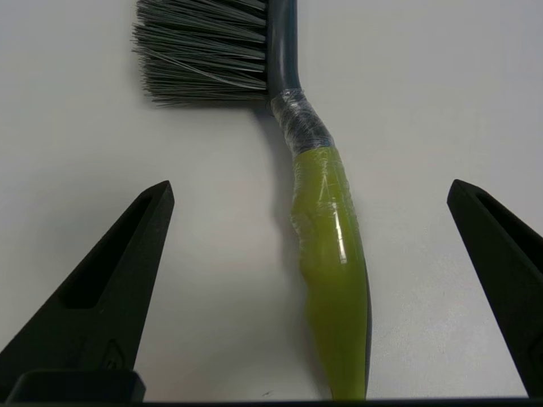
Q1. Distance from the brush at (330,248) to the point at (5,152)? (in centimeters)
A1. My estimate is 17.9 centimeters.

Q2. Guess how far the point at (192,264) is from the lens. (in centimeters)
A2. Close to 18.0 centimeters.

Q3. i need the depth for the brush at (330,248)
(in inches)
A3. I'd say 5.9 inches.

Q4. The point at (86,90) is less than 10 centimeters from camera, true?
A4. No

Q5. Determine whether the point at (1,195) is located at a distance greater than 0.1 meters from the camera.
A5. Yes

